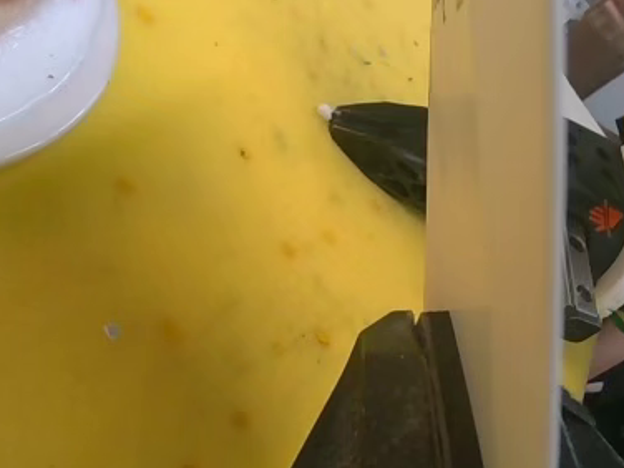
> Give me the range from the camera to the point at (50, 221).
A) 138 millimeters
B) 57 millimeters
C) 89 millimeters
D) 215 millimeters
A
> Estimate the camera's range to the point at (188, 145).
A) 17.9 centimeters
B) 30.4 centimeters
A
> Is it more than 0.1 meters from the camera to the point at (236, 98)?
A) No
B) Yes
B
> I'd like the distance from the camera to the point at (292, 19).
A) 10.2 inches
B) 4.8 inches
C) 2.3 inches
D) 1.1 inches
A
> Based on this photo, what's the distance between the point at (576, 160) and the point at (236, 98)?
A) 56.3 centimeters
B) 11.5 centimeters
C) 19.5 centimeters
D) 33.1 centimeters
B
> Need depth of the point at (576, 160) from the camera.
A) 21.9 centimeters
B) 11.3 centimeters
A
